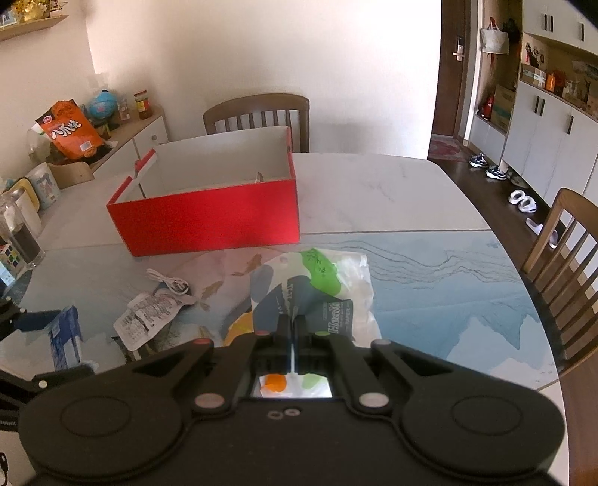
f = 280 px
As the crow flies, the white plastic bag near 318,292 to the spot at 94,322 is 35.7 centimetres.
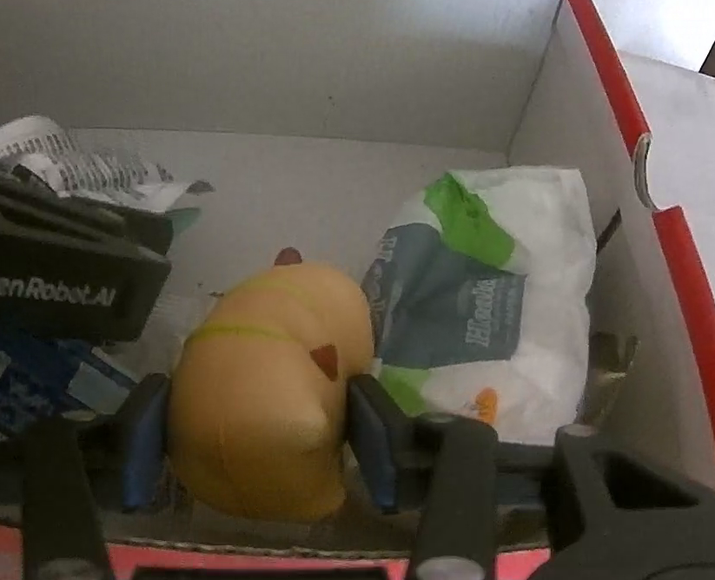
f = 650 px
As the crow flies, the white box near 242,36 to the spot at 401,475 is 21.0 centimetres.
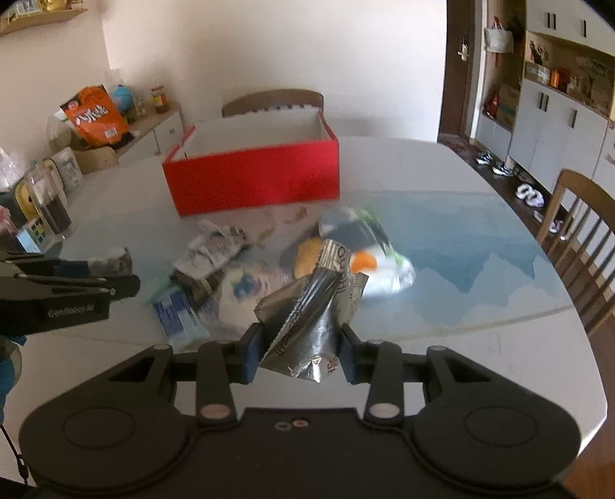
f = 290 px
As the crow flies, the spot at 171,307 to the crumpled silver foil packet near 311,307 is 24.7 centimetres.
